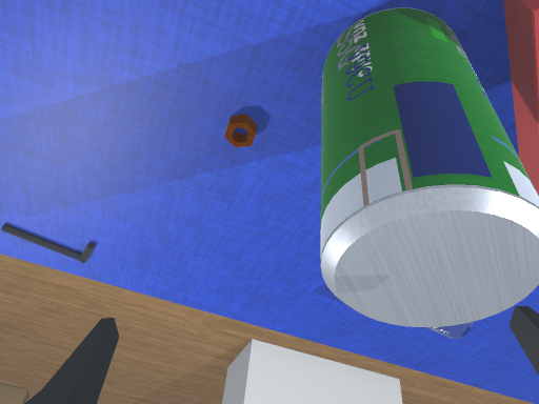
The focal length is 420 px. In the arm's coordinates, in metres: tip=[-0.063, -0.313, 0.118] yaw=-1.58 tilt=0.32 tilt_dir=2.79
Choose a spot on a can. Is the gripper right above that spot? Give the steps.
Can: pixel (419, 180)
Spot straight below the gripper: (319, 58)
Error right in the picture ≈ 0.025 m
Error up in the picture ≈ 0.024 m (measured parallel to the ground, though from here the point appears below the landing spot)
Picture right, in the arm's axes = (cos(yaw), sin(yaw)) = (cos(-1.58), sin(-1.58)) = (-0.009, -1.000)
Picture up, in the arm's axes = (-sin(yaw), cos(yaw)) = (1.000, -0.009)
Move = error right · picture right + error up · picture up = 0.025 · (-0.009, -1.000) + 0.024 · (1.000, -0.009) = (0.024, -0.025) m
New position = tip + move = (-0.063, -0.313) + (0.024, -0.025) = (-0.039, -0.338) m
Length of the move = √(0.024² + (-0.025)²) = 0.035 m
Lined up (within 0.02 m)? 0.035 ≥ 0.02, so no
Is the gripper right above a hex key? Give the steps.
Hex key: pixel (51, 244)
Spot straight below the gripper: (319, 58)
Error right in the picture ≈ -0.205 m
Error up in the picture ≈ -0.161 m
Picture right, in the arm's axes = (cos(yaw), sin(yaw)) = (cos(-1.58), sin(-1.58)) = (-0.009, -1.000)
Picture up, in the arm's axes = (-sin(yaw), cos(yaw)) = (1.000, -0.009)
Move = error right · picture right + error up · picture up = -0.205 · (-0.009, -1.000) + (-0.161) · (1.000, -0.009) = (-0.159, 0.206) m
New position = tip + move = (-0.063, -0.313) + (-0.159, 0.206) = (-0.222, -0.107) m
Length of the move = √((-0.159)² + 0.206²) = 0.260 m
Lined up (within 0.02 m)? 0.260 ≥ 0.02, so no
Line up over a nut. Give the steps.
Nut: pixel (241, 137)
Spot straight below the gripper: (319, 58)
Error right in the picture ≈ -0.042 m
Error up in the picture ≈ -0.047 m
Picture right, in the arm's axes = (cos(yaw), sin(yaw)) = (cos(-1.58), sin(-1.58)) = (-0.009, -1.000)
Picture up, in the arm's axes = (-sin(yaw), cos(yaw)) = (1.000, -0.009)
Move = error right · picture right + error up · picture up = -0.042 · (-0.009, -1.000) + (-0.047) · (1.000, -0.009) = (-0.047, 0.042) m
New position = tip + move = (-0.063, -0.313) + (-0.047, 0.042) = (-0.110, -0.271) m
Length of the move = √((-0.047)² + 0.042²) = 0.063 m
Lined up before moving (within 0.02 m)? 0.063 ≥ 0.02, so no
